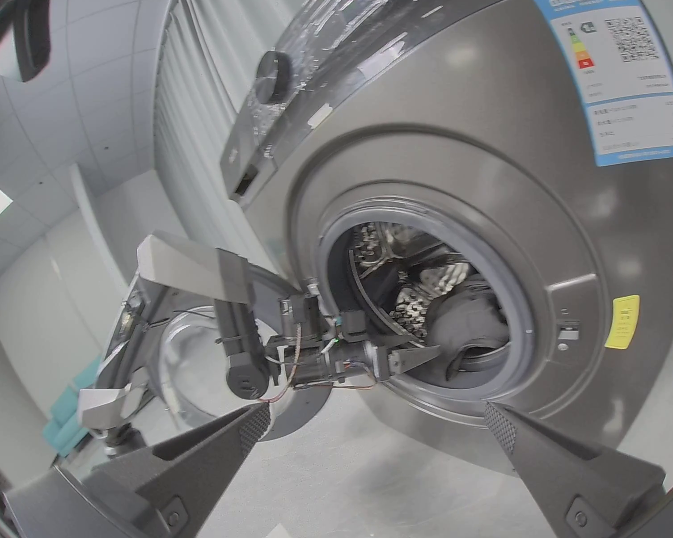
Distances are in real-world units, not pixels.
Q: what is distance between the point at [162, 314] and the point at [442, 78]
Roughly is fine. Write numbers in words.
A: Twenty-one inches
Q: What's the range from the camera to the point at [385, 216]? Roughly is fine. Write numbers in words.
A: Nine inches
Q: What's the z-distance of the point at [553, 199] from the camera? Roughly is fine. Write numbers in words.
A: Four inches
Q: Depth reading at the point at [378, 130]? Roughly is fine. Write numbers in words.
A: Seven inches
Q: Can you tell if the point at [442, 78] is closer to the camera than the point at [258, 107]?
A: Yes
